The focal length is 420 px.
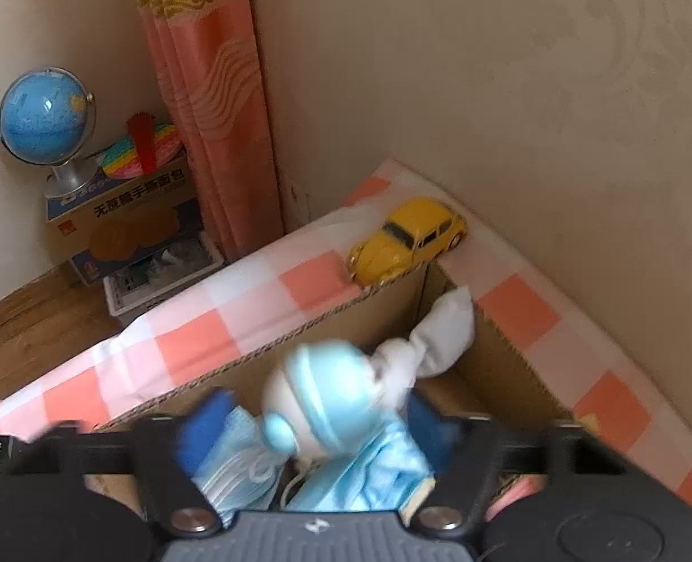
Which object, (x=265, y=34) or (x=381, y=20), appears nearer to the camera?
(x=381, y=20)

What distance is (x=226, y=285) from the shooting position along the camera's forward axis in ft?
1.112

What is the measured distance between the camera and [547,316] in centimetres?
31.0

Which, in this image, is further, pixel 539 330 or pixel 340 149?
pixel 340 149

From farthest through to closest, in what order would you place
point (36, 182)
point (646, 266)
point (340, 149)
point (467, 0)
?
point (36, 182)
point (340, 149)
point (467, 0)
point (646, 266)

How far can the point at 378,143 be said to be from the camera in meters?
0.479

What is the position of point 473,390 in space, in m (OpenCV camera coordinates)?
(0.087, 0.072, 0.268)

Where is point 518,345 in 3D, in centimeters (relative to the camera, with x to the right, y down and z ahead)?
(13.0, 4.7, 29.5)

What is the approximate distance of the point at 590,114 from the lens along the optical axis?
0.782 feet

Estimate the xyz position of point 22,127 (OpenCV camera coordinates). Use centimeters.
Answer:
(-60.0, -30.0, 57.9)

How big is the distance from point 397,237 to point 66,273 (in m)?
1.069

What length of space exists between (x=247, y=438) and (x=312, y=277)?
0.161 m

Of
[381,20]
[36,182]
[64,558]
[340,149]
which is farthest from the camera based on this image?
[36,182]

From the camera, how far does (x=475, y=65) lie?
0.304 m

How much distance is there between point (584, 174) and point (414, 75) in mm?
192

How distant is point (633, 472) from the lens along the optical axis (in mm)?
66

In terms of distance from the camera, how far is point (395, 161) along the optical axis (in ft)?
1.519

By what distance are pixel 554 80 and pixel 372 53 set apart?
0.219m

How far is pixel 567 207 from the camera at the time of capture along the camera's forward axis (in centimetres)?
29.5

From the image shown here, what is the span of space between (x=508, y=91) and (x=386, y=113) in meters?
0.173

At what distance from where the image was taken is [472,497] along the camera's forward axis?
65mm

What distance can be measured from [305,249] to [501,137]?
0.194 m

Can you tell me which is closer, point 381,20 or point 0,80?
point 381,20
